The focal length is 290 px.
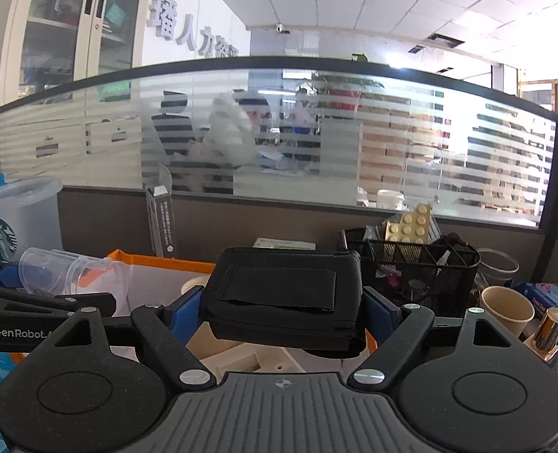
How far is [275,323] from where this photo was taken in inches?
4.58

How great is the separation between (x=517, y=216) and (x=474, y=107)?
20.8 cm

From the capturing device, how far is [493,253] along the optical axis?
1.314 feet

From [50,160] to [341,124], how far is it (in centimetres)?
60.1

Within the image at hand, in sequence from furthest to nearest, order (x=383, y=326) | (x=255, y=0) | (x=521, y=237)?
1. (x=255, y=0)
2. (x=521, y=237)
3. (x=383, y=326)

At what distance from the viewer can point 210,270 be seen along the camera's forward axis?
0.310 metres

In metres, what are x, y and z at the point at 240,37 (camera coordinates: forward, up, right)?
(3.774, 2.844, -0.589)

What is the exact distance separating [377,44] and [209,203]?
16.509 feet

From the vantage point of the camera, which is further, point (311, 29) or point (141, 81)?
point (311, 29)

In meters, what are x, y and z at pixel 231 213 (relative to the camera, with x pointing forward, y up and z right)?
(0.463, 0.020, -0.075)

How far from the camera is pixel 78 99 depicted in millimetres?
437

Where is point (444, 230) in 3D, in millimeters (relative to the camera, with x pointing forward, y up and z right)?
(416, -7, 262)

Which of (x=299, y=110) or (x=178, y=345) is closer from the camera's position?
(x=178, y=345)

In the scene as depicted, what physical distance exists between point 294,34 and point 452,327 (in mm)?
5198

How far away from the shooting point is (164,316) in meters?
0.098

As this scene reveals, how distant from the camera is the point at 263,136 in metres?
0.422

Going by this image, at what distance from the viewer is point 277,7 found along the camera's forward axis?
3.224 metres

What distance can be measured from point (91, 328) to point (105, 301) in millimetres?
114

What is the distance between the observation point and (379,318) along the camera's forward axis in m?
0.106

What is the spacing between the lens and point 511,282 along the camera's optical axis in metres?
0.346

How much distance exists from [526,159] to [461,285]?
259mm

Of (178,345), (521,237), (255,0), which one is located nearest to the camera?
(178,345)
